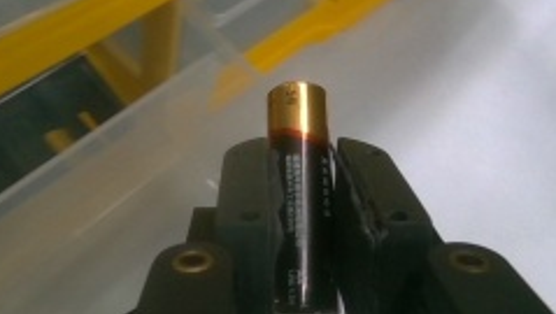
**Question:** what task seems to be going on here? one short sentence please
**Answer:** a gripper is holding a battery, probably to move it somewhere.

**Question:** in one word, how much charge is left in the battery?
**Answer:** unknown

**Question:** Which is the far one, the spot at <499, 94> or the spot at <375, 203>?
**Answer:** the spot at <499, 94>

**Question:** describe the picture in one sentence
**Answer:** a black and copper-colored battery is held upright between the dark jaws of a gripper, with a pale surface, a clear plastic edge and some yellow parts behind it.

